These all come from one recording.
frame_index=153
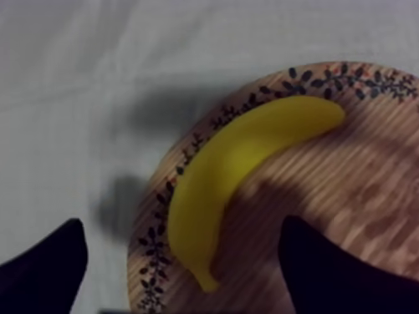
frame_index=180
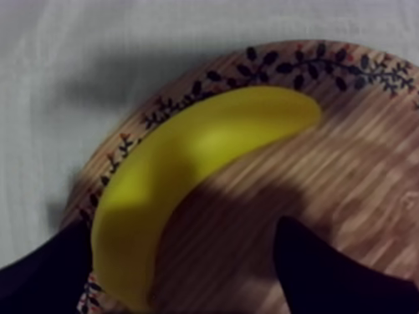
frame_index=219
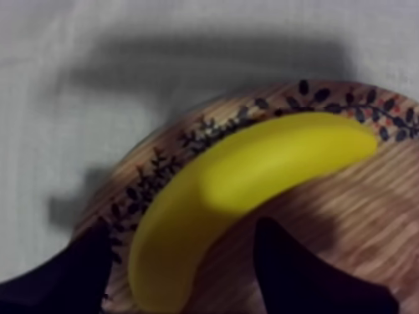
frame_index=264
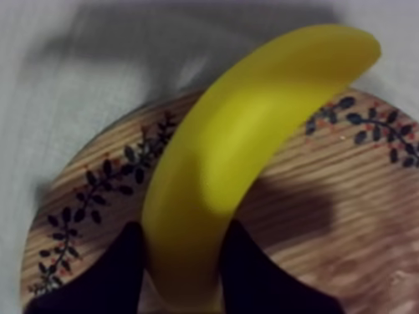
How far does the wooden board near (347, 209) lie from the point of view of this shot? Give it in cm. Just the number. 16.0
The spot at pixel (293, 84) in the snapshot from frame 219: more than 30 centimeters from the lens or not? nope
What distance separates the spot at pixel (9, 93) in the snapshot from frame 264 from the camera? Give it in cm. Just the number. 16.6
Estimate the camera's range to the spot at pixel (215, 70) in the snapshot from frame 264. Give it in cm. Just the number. 16.0
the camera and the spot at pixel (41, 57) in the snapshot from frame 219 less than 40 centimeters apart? yep
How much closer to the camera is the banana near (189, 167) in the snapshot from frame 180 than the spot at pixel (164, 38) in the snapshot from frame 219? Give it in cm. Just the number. 3.8
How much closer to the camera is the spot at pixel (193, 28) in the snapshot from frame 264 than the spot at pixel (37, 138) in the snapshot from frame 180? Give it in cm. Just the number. 3.0
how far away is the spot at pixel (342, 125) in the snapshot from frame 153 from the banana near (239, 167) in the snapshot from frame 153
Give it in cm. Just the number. 7.9
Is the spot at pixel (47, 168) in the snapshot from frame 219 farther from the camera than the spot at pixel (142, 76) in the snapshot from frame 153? nope
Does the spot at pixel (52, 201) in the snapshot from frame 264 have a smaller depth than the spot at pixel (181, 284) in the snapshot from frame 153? yep
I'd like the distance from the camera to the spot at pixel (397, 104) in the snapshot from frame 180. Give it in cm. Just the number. 15.2
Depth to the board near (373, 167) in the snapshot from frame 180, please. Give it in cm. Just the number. 15.9
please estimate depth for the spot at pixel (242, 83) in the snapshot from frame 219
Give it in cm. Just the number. 16.8
